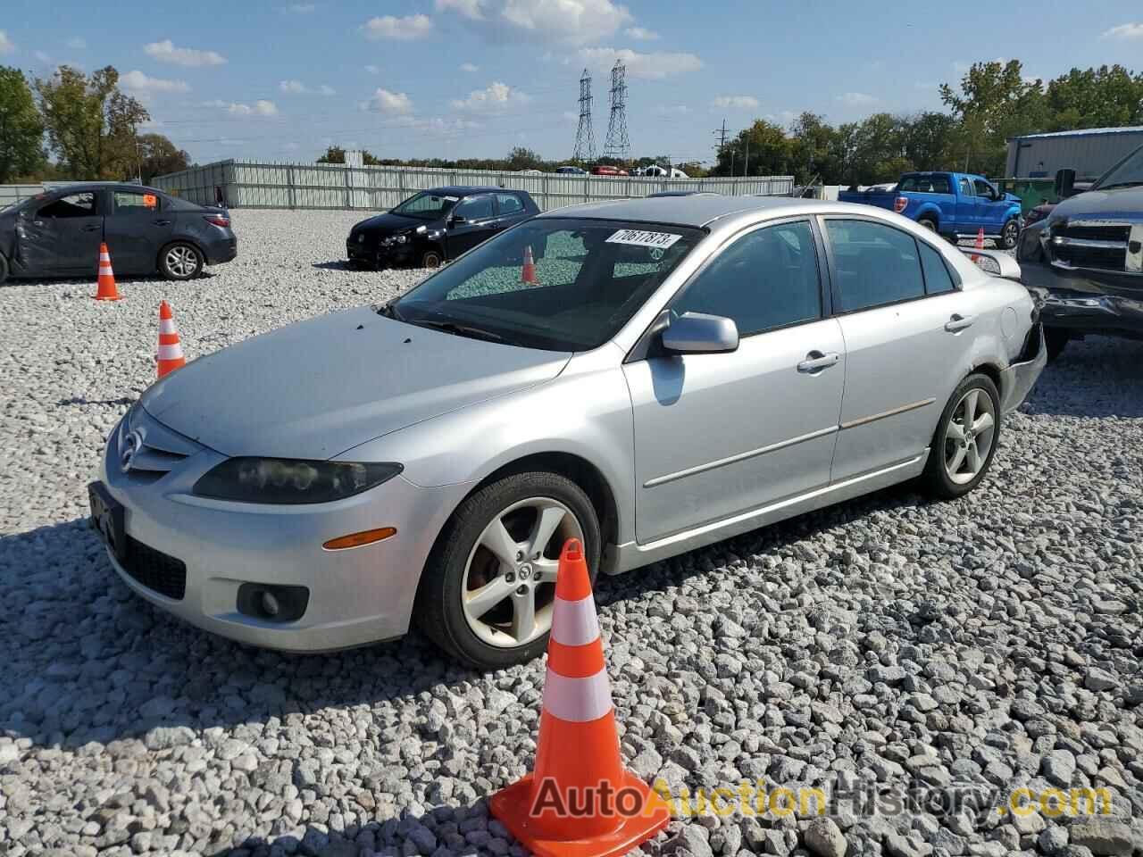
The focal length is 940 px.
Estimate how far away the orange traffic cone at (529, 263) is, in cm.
424.2
